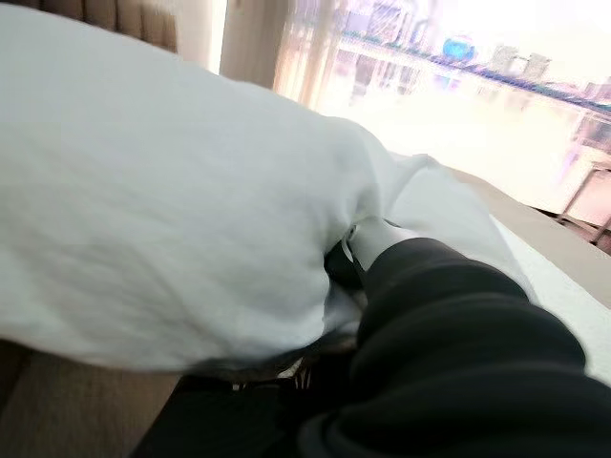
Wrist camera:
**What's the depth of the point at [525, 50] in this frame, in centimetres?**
226.8

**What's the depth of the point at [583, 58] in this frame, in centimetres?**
221.6

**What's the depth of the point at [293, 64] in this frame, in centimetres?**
262.5

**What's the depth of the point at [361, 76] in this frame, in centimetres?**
259.6

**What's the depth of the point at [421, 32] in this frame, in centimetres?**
233.0

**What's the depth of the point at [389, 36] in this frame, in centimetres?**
237.8

